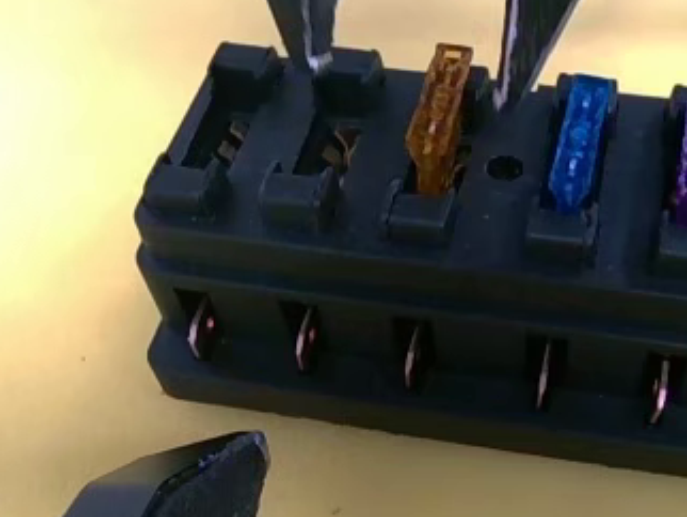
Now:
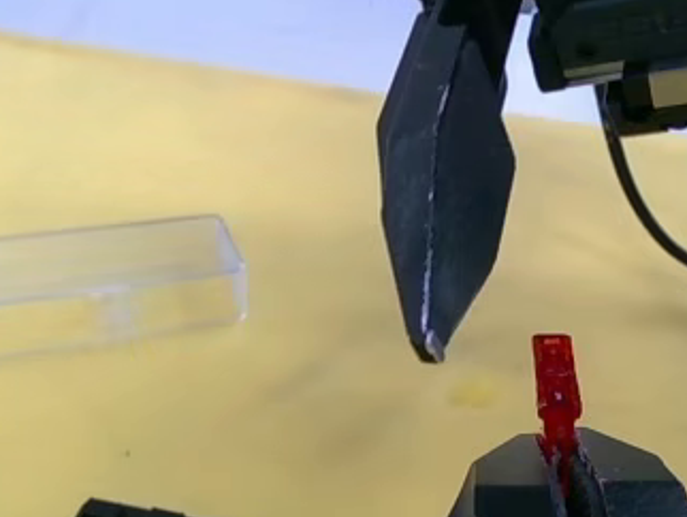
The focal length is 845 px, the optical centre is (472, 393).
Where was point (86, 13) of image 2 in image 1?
out of view
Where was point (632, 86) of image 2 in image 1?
out of view
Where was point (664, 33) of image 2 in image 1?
out of view
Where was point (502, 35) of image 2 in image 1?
out of view
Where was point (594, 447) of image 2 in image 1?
on the gripper
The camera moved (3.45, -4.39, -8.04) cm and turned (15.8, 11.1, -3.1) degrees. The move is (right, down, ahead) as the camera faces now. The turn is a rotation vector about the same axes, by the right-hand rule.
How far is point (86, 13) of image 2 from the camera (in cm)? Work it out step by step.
In image 1: out of view, so can't triangulate
Depth by eye ≈ 51.1 cm
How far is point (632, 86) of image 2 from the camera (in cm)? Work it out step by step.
In image 1: out of view, so can't triangulate
Depth by eye ≈ 15.2 cm
